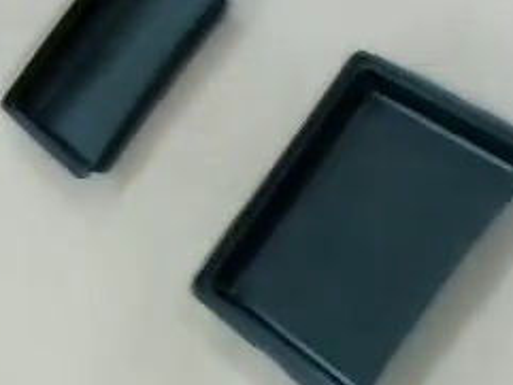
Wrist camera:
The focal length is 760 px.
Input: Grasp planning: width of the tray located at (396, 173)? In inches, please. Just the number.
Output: 5.0
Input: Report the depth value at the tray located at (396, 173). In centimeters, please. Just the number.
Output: 46.7
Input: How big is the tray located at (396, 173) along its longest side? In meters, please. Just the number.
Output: 0.189
